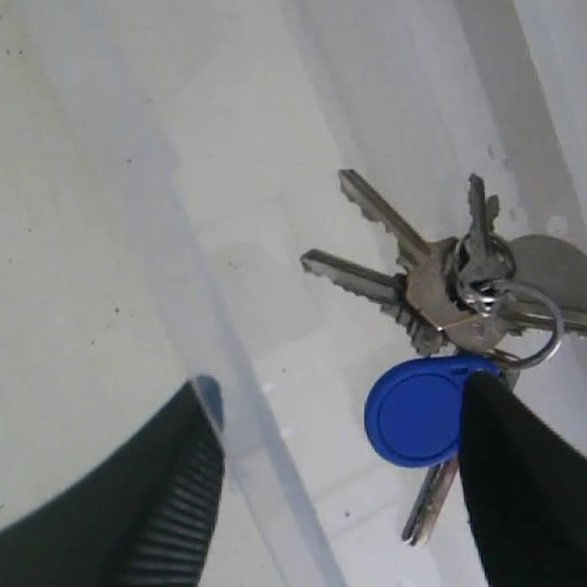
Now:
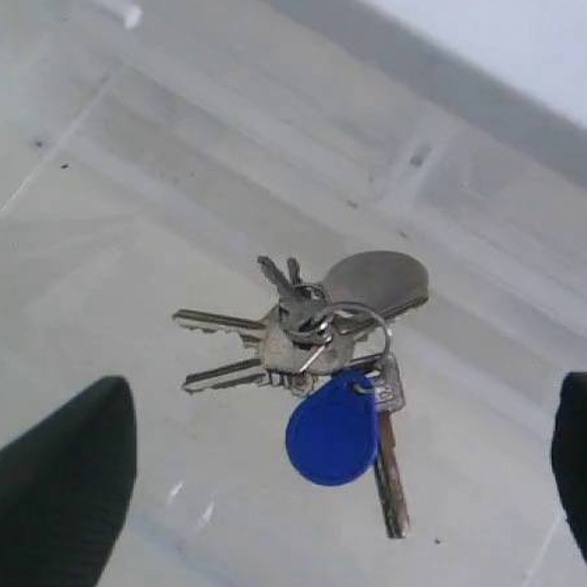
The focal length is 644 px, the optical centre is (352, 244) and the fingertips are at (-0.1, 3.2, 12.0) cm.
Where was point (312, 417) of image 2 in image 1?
[417, 383]
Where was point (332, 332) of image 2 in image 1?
[495, 308]
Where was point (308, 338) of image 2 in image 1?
[473, 301]
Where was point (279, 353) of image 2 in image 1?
[431, 294]
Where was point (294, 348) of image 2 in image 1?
[447, 299]
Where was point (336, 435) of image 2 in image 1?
[428, 417]
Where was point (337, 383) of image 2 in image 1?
[464, 363]
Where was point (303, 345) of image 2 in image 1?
[462, 303]
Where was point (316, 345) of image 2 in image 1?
[473, 311]
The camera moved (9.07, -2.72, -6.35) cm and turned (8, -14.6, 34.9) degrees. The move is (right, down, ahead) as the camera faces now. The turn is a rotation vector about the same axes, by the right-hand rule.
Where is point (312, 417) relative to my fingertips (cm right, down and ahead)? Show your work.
In image 1: (417, 383)
Lens distortion: small
With the camera's turn undone = (417, 383) rotated by (-8, 14.6, -34.9) degrees = (693, 367)
Disparity in x = 693 - 312 = 381 px
Pixels from centre = 693 - 352 = 341 px
Depth = (focal length * move right - pixels from centre * move ahead) / disparity = (644 * 9.07 - 341 * (-6.35)) / 381 = (5841.08 - (-2165.35)) / 381 = 8006.43 / 381 = 21.0 cm
Right of the camera = (x - centre x) * depth / focal length = (312 - 352) * 21.0 / 644 = -1.3 cm
Down from the camera = (y - centre y) * depth / focal length = (417 - 244) * 21.0 / 644 = 5.6 cm
Offset = (right, down, depth) - fingertips = (-1.3, 5.6, 21.0) - (-0.1, 3.2, 12.0) = (-1.2, 2.4, 9.0) cm
If I closed now, would that point be between the fingertips? no
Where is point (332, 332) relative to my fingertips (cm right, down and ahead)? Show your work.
In image 1: (495, 308)
Lens distortion: small
With the camera's turn undone = (495, 308) rotated by (-8, 14.6, -34.9) degrees = (716, 248)
Disparity in x = 716 - 332 = 384 px
Pixels from centre = 716 - 352 = 364 px
Depth = (focal length * move right - pixels from centre * move ahead) / disparity = (644 * 9.07 - 364 * (-6.35)) / 384 = (5841.08 - (-2311.4)) / 384 = 8152.48 / 384 = 21.2 cm
Right of the camera = (x - centre x) * depth / focal length = (332 - 352) * 21.2 / 644 = -0.7 cm
Down from the camera = (y - centre y) * depth / focal length = (332 - 244) * 21.2 / 644 = 2.9 cm
Offset = (right, down, depth) - fingertips = (-0.7, 2.9, 21.2) - (-0.1, 3.2, 12.0) = (-0.6, -0.3, 9.2) cm
If I closed now, would that point be between the fingertips? no
